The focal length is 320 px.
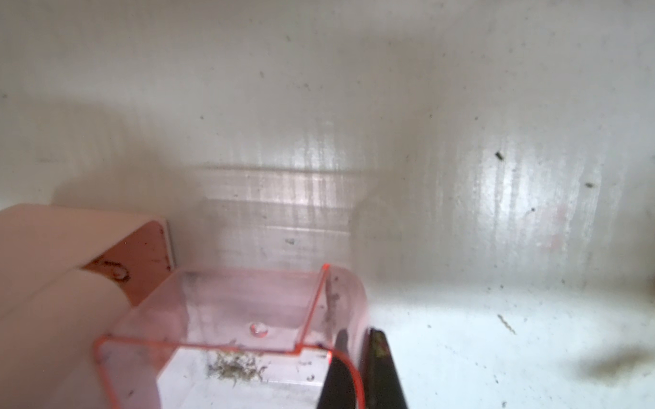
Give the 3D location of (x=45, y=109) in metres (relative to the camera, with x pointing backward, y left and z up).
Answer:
(-0.107, 0.087, 0.028)

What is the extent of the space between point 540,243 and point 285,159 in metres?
0.082

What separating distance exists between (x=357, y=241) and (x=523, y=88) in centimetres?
6.5

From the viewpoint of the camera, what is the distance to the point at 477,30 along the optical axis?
7.5 cm

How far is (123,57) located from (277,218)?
6.3 centimetres

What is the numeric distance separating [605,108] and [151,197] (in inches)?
5.45

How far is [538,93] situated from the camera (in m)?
0.078

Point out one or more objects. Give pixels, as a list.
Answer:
- tray (220, 321)

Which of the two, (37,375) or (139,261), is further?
(139,261)

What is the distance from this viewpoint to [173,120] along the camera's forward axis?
3.99 inches

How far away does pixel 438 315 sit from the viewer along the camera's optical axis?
0.113 meters

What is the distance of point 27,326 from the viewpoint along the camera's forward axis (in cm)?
7.3

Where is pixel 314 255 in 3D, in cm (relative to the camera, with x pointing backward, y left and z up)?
(-11.3, 0.4, -1.6)

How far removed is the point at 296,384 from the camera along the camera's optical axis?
0.461 feet

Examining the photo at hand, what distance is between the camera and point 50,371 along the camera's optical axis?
7.4 centimetres

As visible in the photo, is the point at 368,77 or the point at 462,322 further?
the point at 462,322

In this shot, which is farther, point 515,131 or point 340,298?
point 340,298

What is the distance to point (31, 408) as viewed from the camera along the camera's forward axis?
0.234 ft
